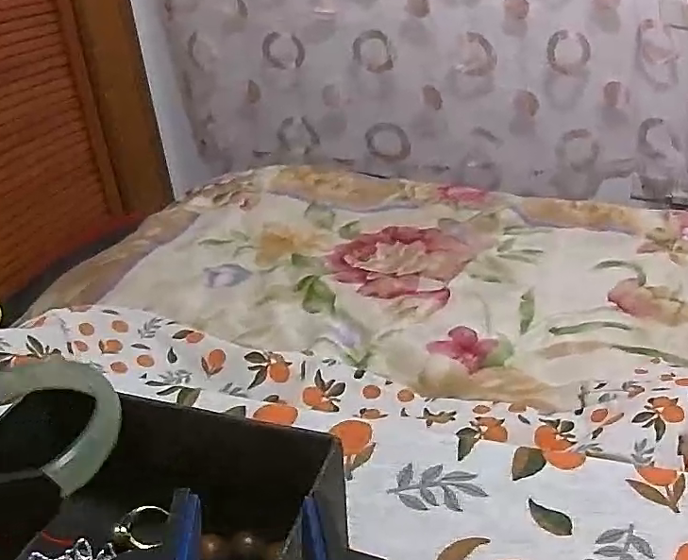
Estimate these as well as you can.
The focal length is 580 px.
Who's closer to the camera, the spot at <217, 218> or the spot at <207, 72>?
The spot at <217, 218>
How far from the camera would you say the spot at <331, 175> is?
About 1.38 m
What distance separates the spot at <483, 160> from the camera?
About 1.93 m
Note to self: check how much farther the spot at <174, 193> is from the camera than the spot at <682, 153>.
About 0.65 m
